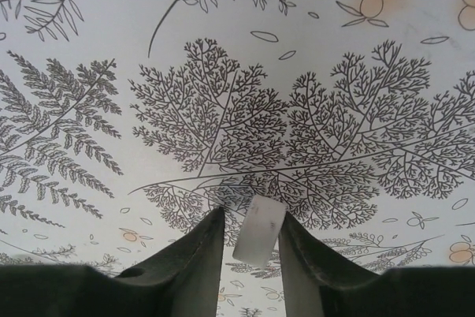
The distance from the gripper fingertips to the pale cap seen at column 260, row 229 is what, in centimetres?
2
